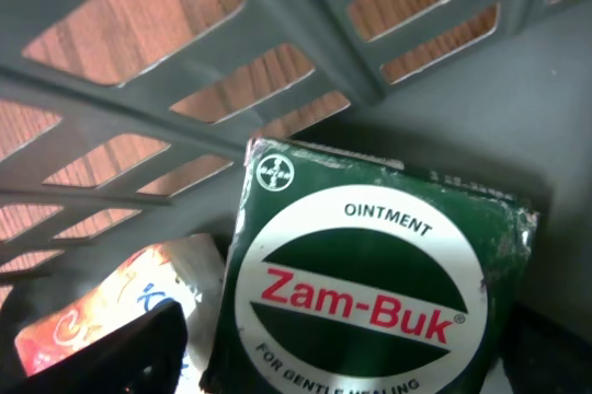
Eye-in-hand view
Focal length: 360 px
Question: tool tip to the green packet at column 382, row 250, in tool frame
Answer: 10mm right / 29mm up / 8mm back.

